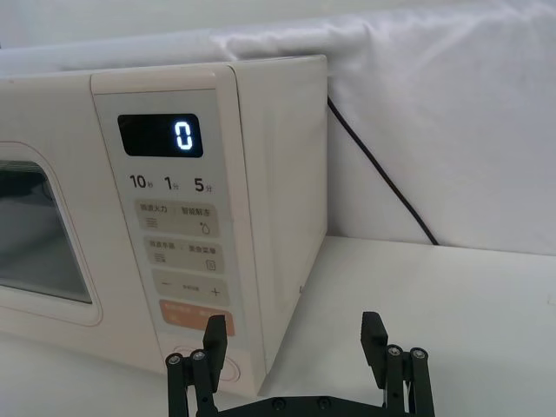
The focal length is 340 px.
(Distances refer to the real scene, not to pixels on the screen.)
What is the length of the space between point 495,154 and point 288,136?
10.92 inches

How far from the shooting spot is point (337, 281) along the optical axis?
42.6cm

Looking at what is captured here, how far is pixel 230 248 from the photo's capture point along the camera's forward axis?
20.9 cm

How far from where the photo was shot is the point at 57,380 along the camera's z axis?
12.25 inches

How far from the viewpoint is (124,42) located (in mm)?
487

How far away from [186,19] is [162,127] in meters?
0.449

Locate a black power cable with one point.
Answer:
(382, 174)

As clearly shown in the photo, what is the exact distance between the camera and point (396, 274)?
43.1 cm

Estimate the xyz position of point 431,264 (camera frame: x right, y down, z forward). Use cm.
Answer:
(19.7, 6.6, 44.6)

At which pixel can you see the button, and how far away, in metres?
[233,371], 0.259 metres

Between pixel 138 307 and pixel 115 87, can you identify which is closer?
pixel 115 87

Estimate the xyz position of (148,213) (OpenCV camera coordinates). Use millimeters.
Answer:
(-84, 0, 217)

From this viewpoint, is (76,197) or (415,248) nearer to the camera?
(76,197)

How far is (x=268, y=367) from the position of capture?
28.3 centimetres

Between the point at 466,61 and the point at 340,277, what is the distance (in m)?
0.287

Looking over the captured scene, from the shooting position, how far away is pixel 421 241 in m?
0.495

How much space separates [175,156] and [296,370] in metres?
0.221

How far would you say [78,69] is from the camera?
52.5cm

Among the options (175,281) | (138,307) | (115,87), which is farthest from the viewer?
(138,307)
